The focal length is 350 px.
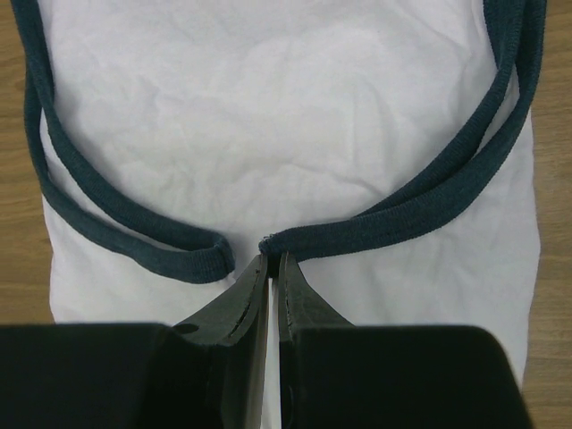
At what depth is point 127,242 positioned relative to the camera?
187mm

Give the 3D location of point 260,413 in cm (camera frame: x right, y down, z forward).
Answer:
(-0.7, 4.8, 8.6)

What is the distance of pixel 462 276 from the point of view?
0.17m

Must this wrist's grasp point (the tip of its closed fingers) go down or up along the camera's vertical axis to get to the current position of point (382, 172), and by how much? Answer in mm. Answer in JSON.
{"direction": "up", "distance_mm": 41}

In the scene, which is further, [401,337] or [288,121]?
[288,121]

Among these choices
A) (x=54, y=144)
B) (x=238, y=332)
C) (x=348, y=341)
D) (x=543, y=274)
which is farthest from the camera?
(x=54, y=144)

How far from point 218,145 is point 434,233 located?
119mm

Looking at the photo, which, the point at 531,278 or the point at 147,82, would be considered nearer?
the point at 531,278

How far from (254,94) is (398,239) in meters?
0.10

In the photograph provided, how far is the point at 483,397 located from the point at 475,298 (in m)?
0.16

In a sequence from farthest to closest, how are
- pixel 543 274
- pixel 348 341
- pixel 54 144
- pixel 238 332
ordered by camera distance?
pixel 54 144 > pixel 543 274 > pixel 238 332 > pixel 348 341

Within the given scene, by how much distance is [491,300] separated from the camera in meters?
0.17

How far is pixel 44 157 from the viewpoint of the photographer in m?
0.20

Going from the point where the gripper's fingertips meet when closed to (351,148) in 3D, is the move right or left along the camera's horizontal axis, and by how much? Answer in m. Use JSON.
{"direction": "right", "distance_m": 0.037}

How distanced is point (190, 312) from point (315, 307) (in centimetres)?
12.6

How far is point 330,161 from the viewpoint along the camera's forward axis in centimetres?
17.9

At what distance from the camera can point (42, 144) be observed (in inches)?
7.80

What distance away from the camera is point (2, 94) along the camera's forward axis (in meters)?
0.21

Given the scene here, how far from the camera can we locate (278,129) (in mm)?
182

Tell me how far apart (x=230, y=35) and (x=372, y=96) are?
0.265 ft

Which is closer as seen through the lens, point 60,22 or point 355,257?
point 355,257

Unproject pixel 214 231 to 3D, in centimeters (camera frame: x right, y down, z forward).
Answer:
(-3.9, 0.8, 19.1)

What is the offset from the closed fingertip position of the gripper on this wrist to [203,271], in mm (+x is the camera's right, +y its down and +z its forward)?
(-36, 7, 21)

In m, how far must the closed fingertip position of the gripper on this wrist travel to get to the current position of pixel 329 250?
0.03

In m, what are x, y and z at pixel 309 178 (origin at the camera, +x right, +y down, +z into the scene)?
(0.011, -0.020, 0.181)

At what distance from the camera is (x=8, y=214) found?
0.22 meters

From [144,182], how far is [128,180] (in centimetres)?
1.0
